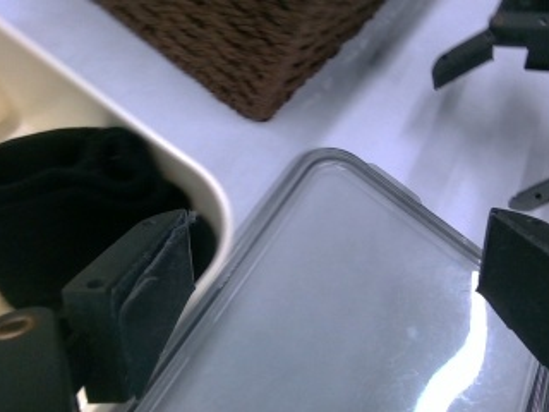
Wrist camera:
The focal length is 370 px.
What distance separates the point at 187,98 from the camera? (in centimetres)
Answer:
22 cm.
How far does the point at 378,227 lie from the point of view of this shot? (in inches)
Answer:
9 in.
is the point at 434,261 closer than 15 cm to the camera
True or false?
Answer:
False.
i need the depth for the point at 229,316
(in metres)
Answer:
0.18 m.
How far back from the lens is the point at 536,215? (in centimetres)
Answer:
26 cm.
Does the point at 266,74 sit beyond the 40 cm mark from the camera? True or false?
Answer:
False.
